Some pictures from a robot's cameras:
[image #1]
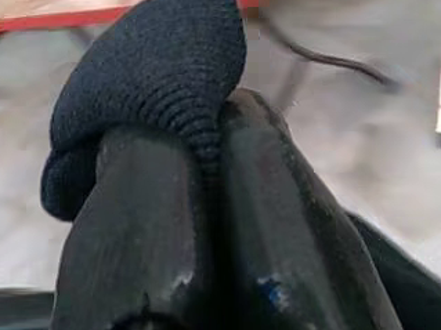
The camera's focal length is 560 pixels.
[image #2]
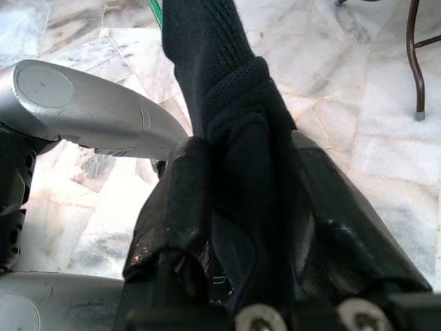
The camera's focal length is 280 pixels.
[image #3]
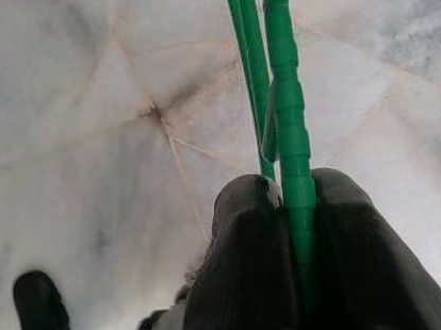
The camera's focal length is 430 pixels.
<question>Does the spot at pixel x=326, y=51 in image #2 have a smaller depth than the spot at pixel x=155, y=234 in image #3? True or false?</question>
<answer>false</answer>
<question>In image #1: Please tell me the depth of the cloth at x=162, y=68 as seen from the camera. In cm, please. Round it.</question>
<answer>8</answer>
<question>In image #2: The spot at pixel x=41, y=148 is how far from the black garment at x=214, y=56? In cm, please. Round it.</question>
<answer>31</answer>
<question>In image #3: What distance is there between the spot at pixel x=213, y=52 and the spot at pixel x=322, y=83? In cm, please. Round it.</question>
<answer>17</answer>
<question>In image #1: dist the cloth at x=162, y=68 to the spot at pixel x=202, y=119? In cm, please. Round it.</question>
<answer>1</answer>
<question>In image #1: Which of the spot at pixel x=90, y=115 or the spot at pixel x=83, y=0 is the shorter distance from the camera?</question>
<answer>spot at pixel x=90, y=115</answer>
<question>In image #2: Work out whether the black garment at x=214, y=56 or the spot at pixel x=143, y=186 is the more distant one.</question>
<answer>spot at pixel x=143, y=186</answer>
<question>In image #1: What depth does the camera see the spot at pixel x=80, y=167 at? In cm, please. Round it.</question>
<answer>9</answer>
